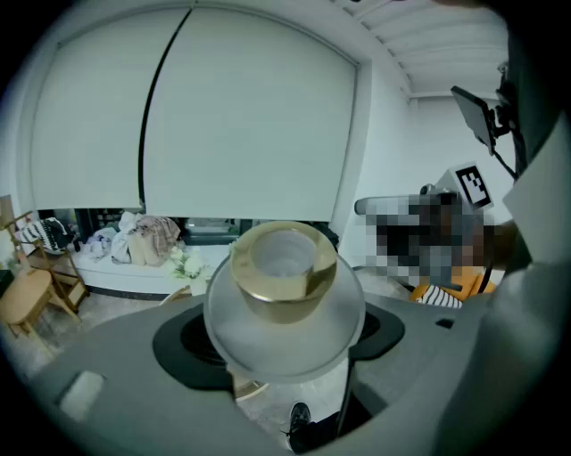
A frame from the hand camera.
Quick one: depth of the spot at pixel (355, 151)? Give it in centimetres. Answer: About 116.1 centimetres
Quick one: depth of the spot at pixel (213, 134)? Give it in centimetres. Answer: About 76.1 centimetres
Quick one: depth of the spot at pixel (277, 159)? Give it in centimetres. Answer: About 98.6 centimetres
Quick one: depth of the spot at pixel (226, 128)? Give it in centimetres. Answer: About 77.4 centimetres
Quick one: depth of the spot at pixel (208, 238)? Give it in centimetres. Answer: About 115.1 centimetres
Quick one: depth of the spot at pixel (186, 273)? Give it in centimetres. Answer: About 36.8 centimetres
